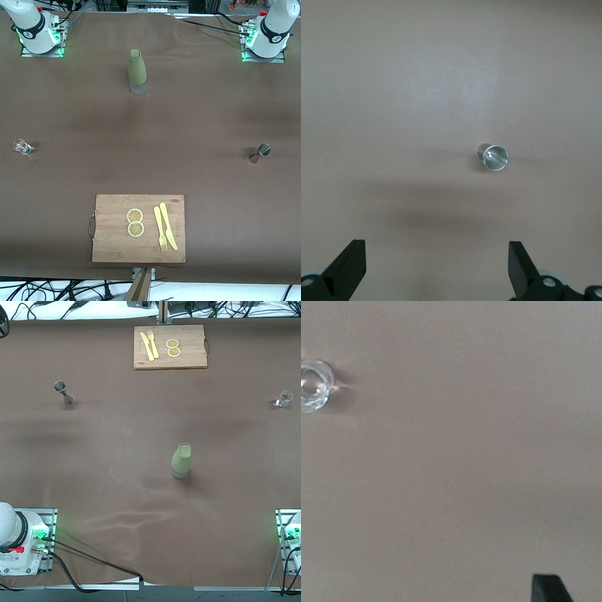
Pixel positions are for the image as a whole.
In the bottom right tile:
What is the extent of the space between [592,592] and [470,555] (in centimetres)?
15.8

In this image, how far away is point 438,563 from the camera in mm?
658

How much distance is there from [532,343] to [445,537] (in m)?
0.245

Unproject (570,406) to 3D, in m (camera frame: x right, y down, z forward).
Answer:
(0.132, -0.051, 0.608)

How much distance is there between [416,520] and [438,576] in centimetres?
7.7

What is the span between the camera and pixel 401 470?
61.7cm

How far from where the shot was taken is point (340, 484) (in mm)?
618

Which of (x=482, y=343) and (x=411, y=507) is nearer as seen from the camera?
(x=482, y=343)

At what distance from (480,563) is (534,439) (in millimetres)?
164

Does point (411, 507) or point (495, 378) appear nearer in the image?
point (495, 378)

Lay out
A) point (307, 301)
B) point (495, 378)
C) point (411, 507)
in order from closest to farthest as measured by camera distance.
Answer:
point (307, 301)
point (495, 378)
point (411, 507)

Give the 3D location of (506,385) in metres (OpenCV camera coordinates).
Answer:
(0.060, -0.073, 0.595)

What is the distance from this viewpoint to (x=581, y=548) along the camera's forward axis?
2.183ft

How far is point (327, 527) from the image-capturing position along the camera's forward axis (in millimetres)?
634

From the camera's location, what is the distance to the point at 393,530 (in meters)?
0.640

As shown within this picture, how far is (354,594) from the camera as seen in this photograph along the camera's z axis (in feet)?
2.177

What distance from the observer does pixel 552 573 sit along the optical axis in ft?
2.207
